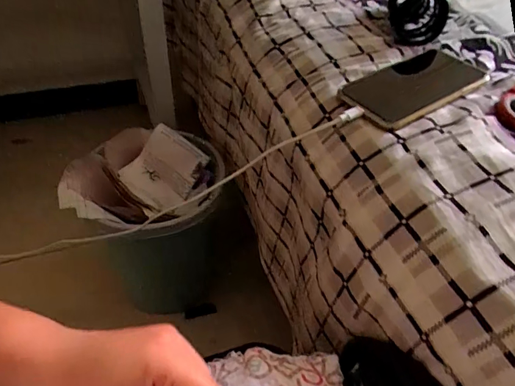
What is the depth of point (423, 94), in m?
0.393
